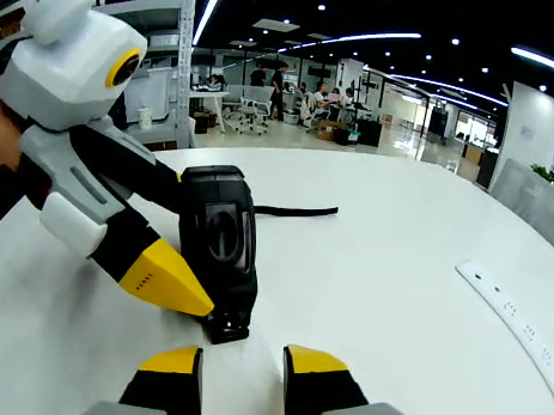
1. Estimate the true distance between pixel (x=366, y=36) and pixel (x=432, y=242).
5.704 m
2. Which is the more distant of pixel (x=444, y=270) and pixel (x=169, y=364)?
Pixel (x=444, y=270)
3. Which is farther out, pixel (x=314, y=252) or pixel (x=248, y=47)?
Pixel (x=248, y=47)
4. Tell which is farther away: pixel (x=432, y=242) or pixel (x=365, y=31).
Pixel (x=365, y=31)
5. depth of pixel (x=366, y=36)
4.252 m
6. How far off is pixel (x=365, y=31) from pixel (x=444, y=270)?
5.775 m
